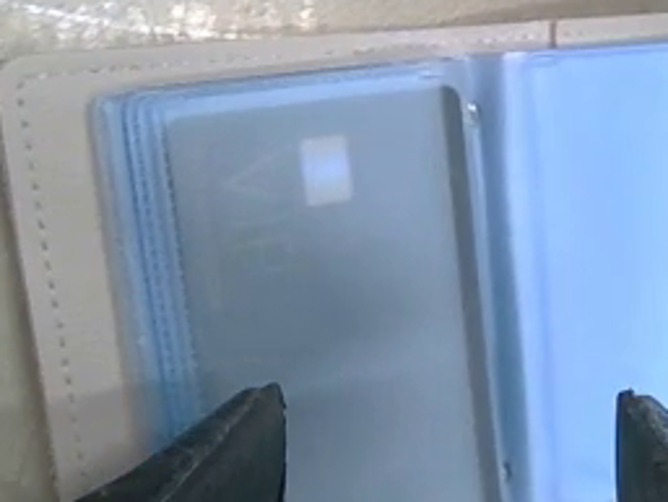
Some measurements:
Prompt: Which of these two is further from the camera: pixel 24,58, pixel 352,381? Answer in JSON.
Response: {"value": "pixel 352,381"}

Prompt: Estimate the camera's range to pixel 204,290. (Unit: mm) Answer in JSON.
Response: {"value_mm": 167}

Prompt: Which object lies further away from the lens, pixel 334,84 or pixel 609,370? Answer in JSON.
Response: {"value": "pixel 609,370"}

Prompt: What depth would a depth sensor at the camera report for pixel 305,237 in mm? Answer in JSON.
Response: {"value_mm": 173}

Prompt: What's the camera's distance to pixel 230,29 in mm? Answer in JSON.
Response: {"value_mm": 169}

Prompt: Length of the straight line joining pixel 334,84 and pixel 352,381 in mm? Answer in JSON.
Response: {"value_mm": 51}

